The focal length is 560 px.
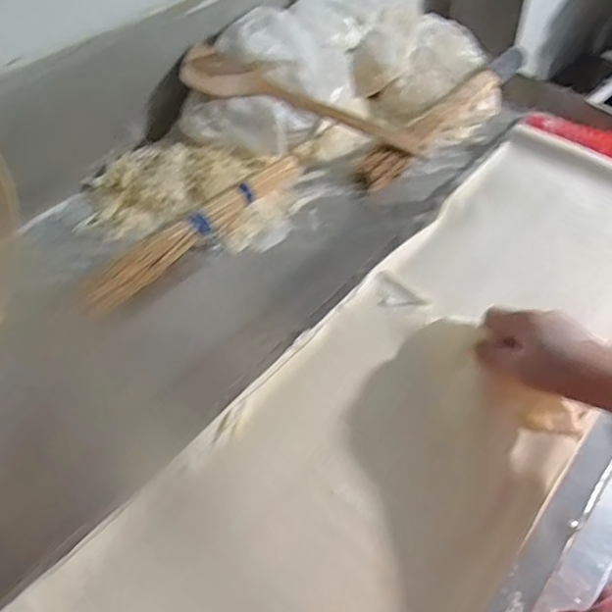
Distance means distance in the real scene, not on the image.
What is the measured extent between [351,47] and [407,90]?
0.12 meters

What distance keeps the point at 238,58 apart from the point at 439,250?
43.1 centimetres

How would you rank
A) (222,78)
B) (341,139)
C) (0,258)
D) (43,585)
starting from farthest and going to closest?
(341,139) → (222,78) → (0,258) → (43,585)

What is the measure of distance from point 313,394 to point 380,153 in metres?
0.48

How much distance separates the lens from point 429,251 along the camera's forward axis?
648mm

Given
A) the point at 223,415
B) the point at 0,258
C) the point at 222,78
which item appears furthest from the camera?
the point at 222,78

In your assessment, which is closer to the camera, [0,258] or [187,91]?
[0,258]

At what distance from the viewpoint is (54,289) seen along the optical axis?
673mm

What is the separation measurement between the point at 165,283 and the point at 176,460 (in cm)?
33.5

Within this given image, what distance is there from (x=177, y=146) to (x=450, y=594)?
667 millimetres

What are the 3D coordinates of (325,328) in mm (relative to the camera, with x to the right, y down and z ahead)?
(18, 21, 532)

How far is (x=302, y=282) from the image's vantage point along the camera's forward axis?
73.8cm

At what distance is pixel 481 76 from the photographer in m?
0.95

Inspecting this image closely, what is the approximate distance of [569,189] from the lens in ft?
2.25

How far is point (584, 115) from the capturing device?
104.0 cm

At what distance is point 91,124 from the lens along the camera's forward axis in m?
0.82

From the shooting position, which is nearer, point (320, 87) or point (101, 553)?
point (101, 553)

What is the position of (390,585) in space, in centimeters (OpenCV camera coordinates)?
(6.1, 20.2, 40.2)

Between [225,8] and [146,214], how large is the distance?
341mm

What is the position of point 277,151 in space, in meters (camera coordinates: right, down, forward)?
(-0.042, -0.226, 0.813)

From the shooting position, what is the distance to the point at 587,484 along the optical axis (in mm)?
555

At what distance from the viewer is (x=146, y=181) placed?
79.9 cm

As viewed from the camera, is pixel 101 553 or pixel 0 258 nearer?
pixel 101 553
